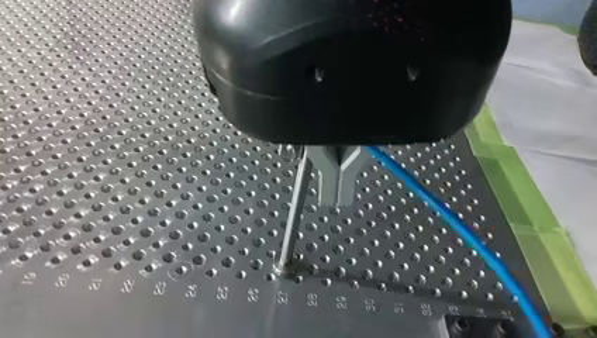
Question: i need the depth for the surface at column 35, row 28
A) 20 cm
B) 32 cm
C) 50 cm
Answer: C

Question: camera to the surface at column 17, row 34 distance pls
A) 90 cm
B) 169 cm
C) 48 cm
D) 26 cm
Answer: C

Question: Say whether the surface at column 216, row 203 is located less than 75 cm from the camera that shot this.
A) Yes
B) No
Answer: A

